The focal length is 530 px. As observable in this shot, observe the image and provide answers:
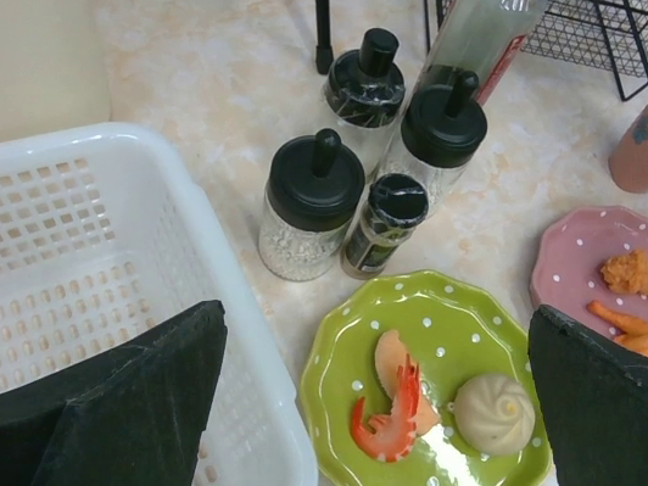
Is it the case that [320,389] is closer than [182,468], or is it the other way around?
[182,468]

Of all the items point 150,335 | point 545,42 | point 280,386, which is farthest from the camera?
point 545,42

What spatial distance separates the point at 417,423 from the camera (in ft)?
1.199

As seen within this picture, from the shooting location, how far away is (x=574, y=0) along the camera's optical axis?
2.173 ft

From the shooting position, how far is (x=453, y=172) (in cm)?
40.0

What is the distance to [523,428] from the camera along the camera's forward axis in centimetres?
35.5

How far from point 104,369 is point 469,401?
318 mm

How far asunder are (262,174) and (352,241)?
11.3 centimetres

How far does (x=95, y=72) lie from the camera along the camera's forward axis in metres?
0.394

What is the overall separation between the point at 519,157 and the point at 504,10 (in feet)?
0.644

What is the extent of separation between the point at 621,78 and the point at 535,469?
19.27 inches

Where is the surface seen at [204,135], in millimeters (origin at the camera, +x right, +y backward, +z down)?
(-104, -473, -94)

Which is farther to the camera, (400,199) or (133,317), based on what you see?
(133,317)

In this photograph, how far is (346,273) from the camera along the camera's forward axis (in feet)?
1.429

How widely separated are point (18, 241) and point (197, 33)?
273 millimetres

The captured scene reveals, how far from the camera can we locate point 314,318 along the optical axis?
0.414 metres

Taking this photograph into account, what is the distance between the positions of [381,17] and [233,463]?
0.477 meters

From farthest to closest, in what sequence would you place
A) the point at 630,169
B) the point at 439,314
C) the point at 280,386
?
the point at 630,169 → the point at 439,314 → the point at 280,386

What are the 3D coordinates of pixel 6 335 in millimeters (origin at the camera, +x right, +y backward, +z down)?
(-212, -370, 62)

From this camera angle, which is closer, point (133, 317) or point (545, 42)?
point (133, 317)

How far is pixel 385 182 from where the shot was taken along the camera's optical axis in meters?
0.350

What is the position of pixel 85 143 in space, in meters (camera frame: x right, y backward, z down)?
(-0.142, -0.328, -0.060)

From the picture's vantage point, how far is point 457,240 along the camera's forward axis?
467mm
